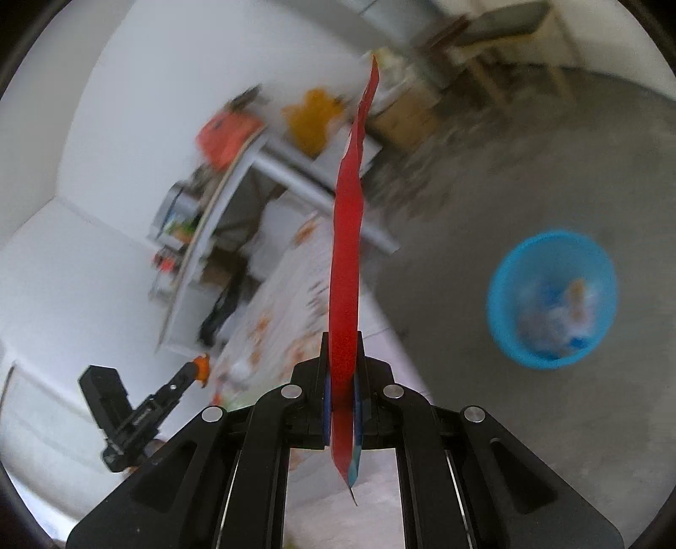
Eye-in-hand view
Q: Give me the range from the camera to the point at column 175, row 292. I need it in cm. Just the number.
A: 93.7
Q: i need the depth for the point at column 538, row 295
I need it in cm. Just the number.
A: 45.0
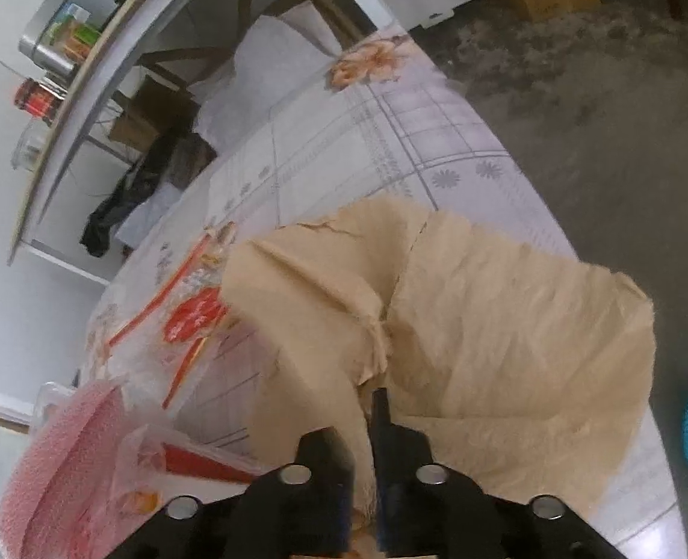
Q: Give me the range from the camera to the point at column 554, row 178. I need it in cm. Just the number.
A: 63.7
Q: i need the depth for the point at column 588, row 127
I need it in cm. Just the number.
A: 62.6
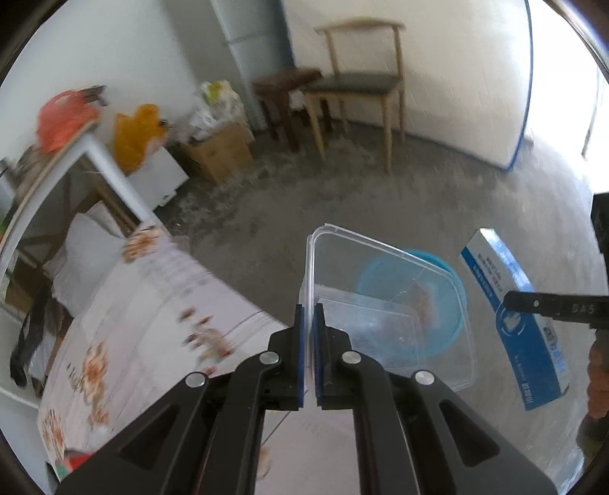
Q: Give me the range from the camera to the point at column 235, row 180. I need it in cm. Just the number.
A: 123.9
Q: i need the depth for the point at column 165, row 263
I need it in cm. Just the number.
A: 30.3
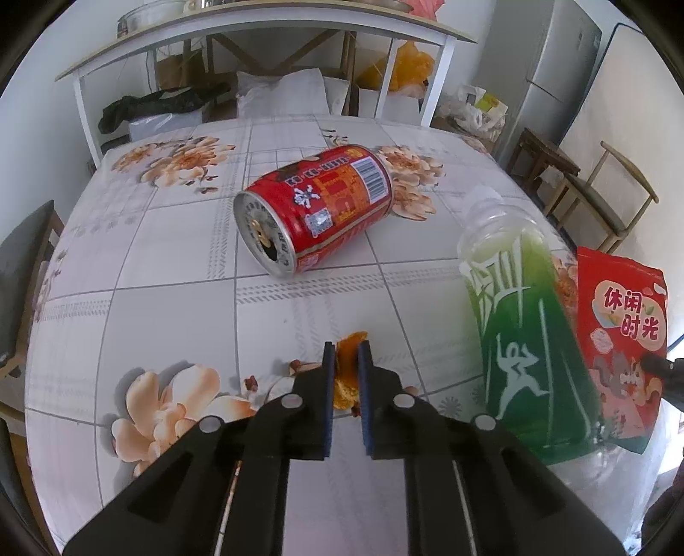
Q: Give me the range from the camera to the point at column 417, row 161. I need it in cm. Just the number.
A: 30.5
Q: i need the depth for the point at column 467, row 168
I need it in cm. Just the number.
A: 32.0
